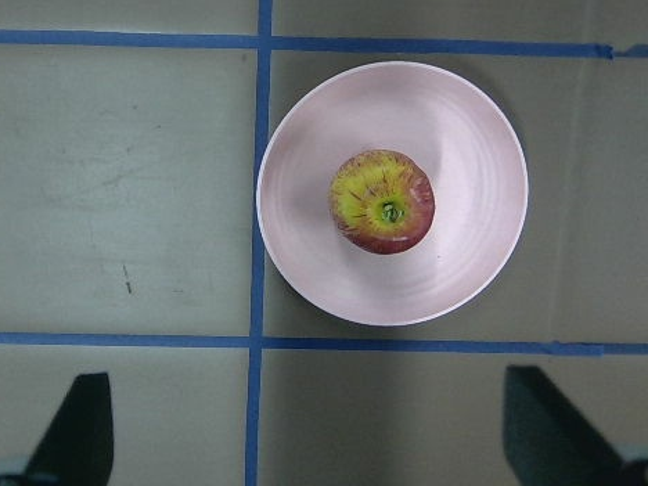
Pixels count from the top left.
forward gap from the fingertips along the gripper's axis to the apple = 26.5 cm.
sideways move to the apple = 7.3 cm to the right.
